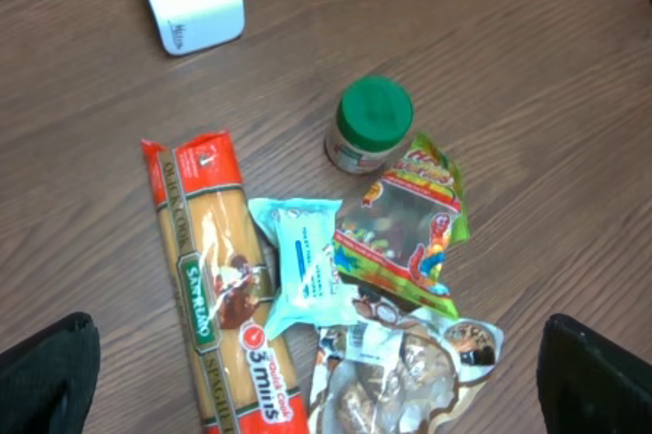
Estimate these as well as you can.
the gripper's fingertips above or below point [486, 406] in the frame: Above.
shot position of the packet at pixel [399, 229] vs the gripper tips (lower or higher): Higher.
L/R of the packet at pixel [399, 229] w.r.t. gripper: Right.
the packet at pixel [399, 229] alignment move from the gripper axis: Right: 7.7 centimeters; down: 15.6 centimeters.
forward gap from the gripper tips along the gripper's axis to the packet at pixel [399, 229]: 28.2 centimeters.
